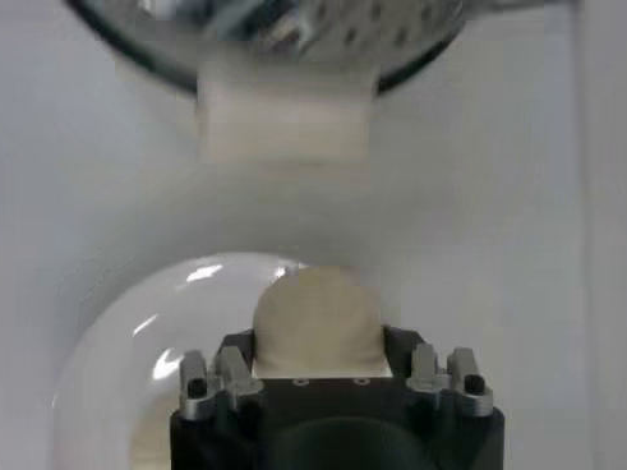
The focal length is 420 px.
Guess how far the plate near <119, 345> is from the lens. Tell me briefly. Maybe 0.353 meters.
Guess how far pixel <531, 427> is from the lens. Tell me briefly. Maybe 0.447 meters.
Guess how far pixel <139, 95> is from the lens. Tell me briefly. Maybe 0.376 meters.
Guess how far pixel <206, 61> is from the lens. Tell me briefly. Maybe 0.189 meters.
Guess how far pixel <321, 224> is from the lens. Tell me briefly. Maybe 0.406 meters.
Guess how far pixel <382, 220> is from the lens. Tell me briefly. Maybe 0.417 meters.
Depth to pixel <598, 194>, please. Answer in a sentence. It's roughly 0.457 meters from the lens.
At what distance from the camera does pixel <157, 388> appear? Answer in a sentence. Its depth is about 0.368 meters.
